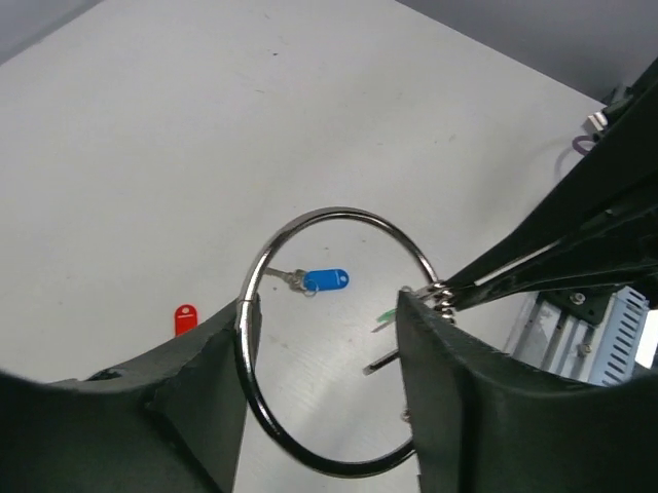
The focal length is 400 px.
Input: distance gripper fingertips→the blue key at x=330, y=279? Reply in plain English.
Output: Estimated at 28 centimetres.
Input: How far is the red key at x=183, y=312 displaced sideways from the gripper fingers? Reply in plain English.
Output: I'd say 15 centimetres to the left.
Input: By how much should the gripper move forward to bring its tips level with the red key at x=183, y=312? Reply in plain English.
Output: 13 centimetres along the approach axis.
